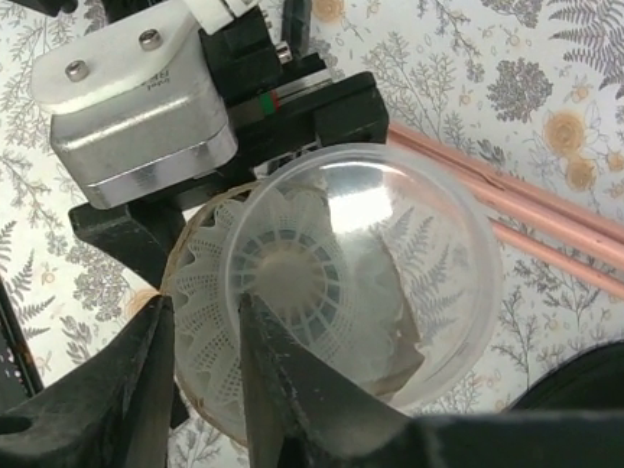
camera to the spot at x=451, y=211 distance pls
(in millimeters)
Roughly 171mm.
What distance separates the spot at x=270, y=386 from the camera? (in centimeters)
Estimated at 9.2cm.
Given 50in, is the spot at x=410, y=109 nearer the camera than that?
Yes
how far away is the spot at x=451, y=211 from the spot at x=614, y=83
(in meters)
About 0.538m.
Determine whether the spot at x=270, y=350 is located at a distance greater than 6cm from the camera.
Yes
